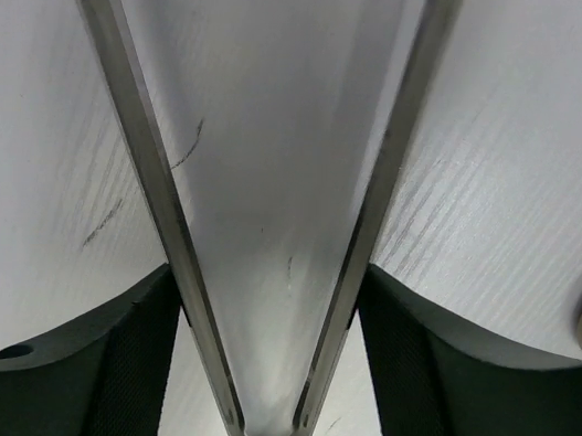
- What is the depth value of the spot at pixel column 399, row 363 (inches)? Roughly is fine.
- roughly 4 in
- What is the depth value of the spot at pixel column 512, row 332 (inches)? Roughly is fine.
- roughly 7 in
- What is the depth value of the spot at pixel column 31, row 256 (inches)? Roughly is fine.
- roughly 6 in
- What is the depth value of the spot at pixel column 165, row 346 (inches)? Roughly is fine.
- roughly 5 in
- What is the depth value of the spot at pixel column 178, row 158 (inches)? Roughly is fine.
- roughly 5 in
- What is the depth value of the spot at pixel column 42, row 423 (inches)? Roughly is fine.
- roughly 2 in
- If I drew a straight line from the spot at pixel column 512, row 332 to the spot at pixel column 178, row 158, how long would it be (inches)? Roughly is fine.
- roughly 5 in
